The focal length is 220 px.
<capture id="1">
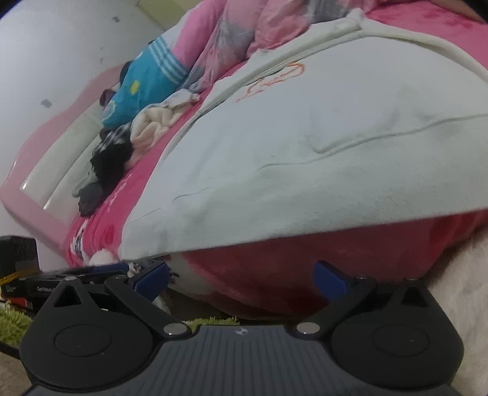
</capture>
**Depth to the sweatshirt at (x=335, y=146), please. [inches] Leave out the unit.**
5.9

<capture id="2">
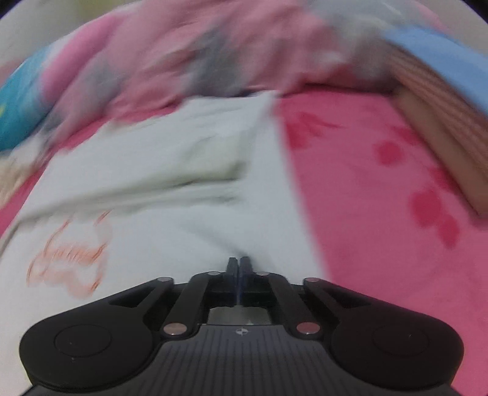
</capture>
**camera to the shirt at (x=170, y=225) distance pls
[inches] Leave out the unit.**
7.2

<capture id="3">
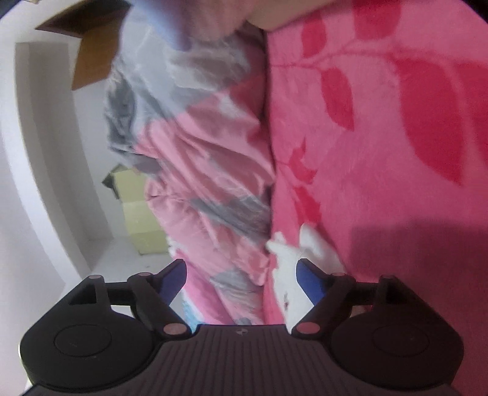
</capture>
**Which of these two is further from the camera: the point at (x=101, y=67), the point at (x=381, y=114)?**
point at (x=101, y=67)

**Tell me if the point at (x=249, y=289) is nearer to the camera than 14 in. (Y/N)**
N

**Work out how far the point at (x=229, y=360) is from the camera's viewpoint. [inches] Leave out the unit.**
1.9

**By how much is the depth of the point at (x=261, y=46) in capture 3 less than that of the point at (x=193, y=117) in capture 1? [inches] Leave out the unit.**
9.1

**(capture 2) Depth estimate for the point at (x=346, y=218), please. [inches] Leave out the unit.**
6.7

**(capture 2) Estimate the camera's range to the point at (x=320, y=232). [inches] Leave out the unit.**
6.5

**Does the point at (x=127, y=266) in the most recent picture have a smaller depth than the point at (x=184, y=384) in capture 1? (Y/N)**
N

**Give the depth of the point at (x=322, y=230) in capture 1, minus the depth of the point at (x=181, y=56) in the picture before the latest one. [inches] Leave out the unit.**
-8.6

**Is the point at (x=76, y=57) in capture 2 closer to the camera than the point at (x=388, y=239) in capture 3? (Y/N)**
N

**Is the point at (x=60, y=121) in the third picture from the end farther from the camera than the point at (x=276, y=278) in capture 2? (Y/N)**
Y

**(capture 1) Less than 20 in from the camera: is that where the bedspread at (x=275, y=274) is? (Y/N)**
Y

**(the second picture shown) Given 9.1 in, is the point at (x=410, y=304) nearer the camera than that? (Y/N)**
Y

